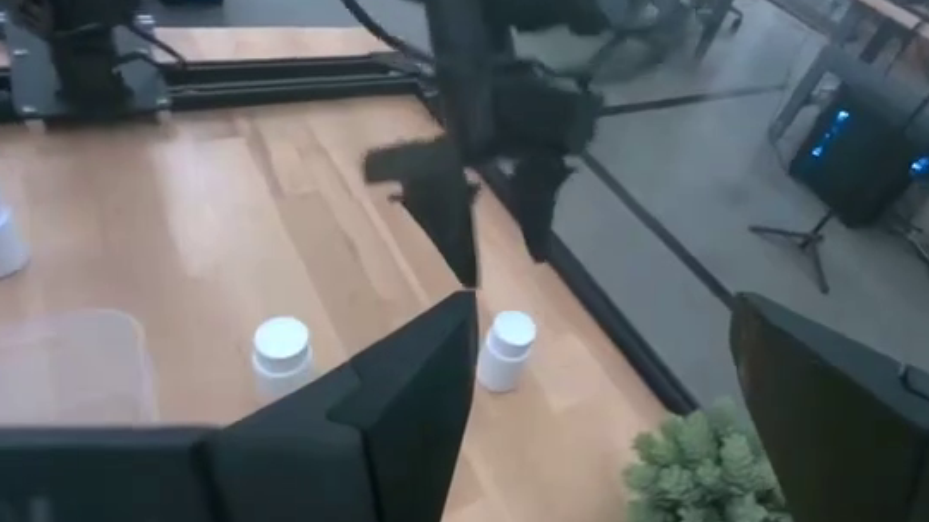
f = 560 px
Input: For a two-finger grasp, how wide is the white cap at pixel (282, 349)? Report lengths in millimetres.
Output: 37
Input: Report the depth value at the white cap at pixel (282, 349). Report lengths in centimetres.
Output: 39
